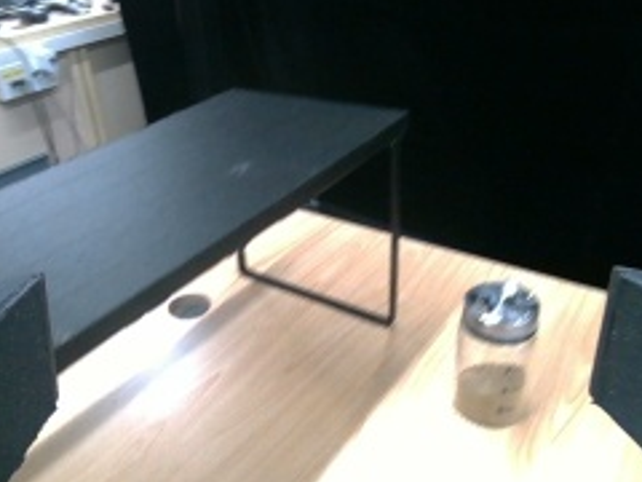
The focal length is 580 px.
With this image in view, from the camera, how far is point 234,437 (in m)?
0.512

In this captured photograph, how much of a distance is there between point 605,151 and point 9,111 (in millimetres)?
1486

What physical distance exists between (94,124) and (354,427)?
5.118 feet

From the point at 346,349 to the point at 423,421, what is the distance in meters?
0.118

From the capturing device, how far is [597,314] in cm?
64.1

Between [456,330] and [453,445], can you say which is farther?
[456,330]

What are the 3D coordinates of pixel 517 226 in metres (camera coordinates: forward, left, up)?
(1.358, -0.437, 0.032)

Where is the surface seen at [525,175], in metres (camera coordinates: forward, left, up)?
(1.301, -0.434, 0.140)

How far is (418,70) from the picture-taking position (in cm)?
134.7

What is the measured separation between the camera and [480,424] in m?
0.517

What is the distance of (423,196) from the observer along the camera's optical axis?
1466mm

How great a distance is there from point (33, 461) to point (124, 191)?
0.276 metres

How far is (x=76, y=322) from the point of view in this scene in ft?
0.873

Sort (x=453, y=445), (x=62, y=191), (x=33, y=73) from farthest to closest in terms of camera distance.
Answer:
(x=33, y=73) → (x=453, y=445) → (x=62, y=191)

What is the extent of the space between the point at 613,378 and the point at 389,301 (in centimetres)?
53.2

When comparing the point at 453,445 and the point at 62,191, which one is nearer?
the point at 62,191

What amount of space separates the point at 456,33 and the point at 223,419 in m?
1.017

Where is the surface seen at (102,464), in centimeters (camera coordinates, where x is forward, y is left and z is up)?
(48.6, 19.1, -19.7)

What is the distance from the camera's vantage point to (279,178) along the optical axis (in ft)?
1.320

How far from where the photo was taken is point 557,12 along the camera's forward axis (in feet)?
3.738

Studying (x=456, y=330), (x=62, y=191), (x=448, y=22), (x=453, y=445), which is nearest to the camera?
(x=62, y=191)

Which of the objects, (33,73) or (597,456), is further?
(33,73)

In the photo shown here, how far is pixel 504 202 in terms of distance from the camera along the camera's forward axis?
4.441 feet
